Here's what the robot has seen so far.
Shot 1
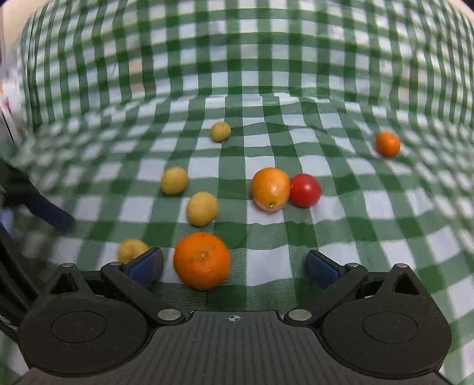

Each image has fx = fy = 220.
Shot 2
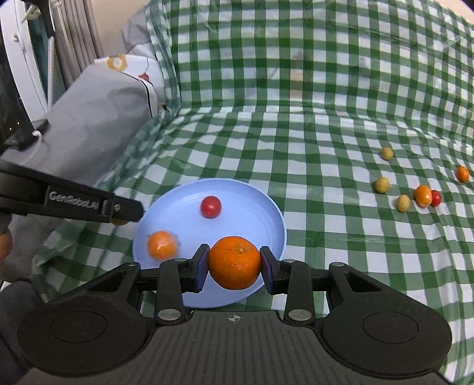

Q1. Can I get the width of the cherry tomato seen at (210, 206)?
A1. 3.1 cm

